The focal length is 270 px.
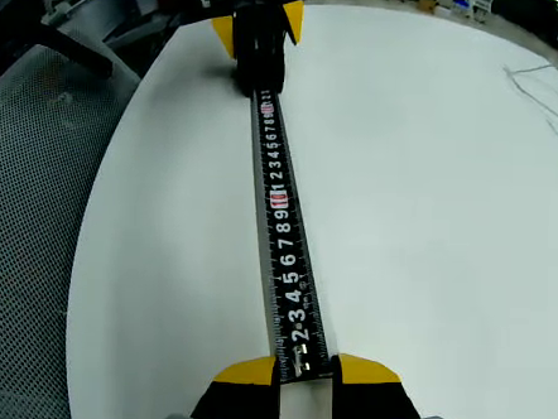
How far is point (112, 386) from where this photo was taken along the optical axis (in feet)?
0.360

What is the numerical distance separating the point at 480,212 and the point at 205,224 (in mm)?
194

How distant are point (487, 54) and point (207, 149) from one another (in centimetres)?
55.6

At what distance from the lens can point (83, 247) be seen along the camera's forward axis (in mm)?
163

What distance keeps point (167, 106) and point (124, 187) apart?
10.5 cm

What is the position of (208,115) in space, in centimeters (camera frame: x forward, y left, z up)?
(22.9, 6.5, 8.6)

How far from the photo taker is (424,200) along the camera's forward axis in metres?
0.165

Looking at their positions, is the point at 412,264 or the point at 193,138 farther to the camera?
the point at 193,138

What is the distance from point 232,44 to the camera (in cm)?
23.0

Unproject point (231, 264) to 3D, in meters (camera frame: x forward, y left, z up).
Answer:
(0.150, 0.027, -0.031)

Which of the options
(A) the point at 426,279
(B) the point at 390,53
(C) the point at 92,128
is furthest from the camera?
(B) the point at 390,53

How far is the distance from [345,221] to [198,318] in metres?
0.103

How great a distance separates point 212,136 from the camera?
211 mm

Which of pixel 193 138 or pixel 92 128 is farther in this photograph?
pixel 92 128

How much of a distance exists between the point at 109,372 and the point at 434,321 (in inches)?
7.64

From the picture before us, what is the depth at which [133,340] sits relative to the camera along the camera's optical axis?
0.416 feet

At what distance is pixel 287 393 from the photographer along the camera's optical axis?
0.357 feet

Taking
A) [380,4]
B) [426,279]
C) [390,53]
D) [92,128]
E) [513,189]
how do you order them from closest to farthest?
1. [426,279]
2. [513,189]
3. [92,128]
4. [390,53]
5. [380,4]

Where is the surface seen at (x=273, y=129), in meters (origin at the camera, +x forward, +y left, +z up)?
(0.202, 0.005, 0.062)

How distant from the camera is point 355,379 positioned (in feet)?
0.260

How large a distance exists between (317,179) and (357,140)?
0.174 feet

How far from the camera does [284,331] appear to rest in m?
0.115

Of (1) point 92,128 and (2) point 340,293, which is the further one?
(1) point 92,128
